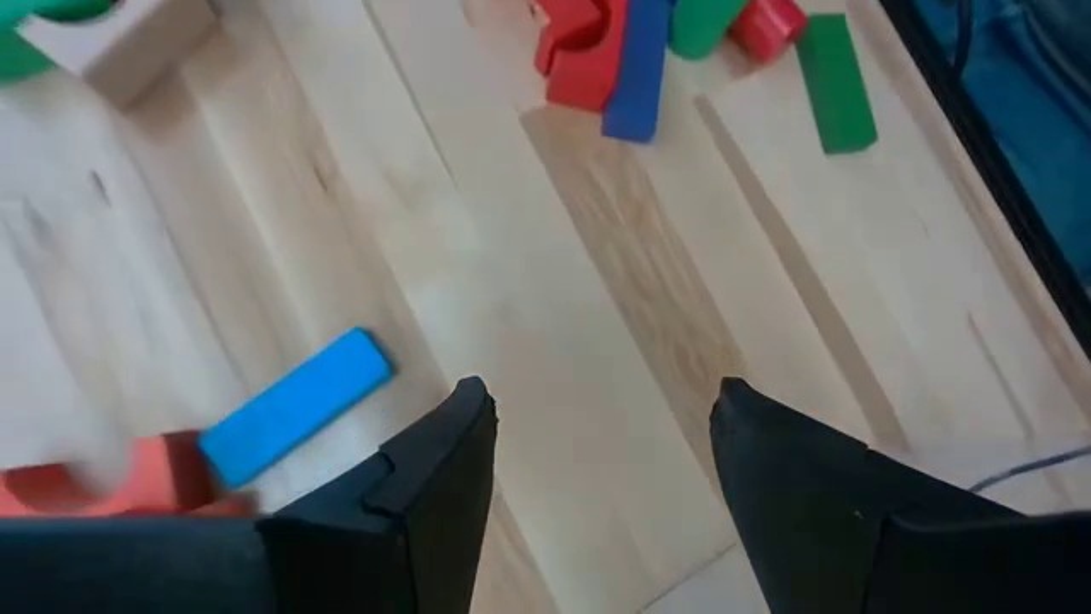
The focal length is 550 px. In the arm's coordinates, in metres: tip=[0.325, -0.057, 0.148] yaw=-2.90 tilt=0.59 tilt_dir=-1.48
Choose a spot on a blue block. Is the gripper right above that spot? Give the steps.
Blue block: at (270, 425)
Spot straight below the gripper: (543, 429)
Offset right in the image ≈ -0.110 m
Offset up in the image ≈ 0.000 m
Image right, in the arm's axes = (cos(yaw), sin(yaw)) = (cos(-2.90), sin(-2.90)) = (-0.971, -0.239)
Image up, in the arm's axes = (-sin(yaw), cos(yaw)) = (0.239, -0.971)
Move = offset right * image right + offset up * image up = -0.110 * (-0.971, -0.239) + 0.000 * (0.239, -0.971) = (0.107, 0.026) m
New position = tip + move = (0.325, -0.057) + (0.107, 0.026) = (0.432, -0.031) m
Distance to move = sqrt(0.107^2 + 0.026^2) = 0.110 m
Lined up (within 0.02 m)? 0.110 >= 0.02, so no
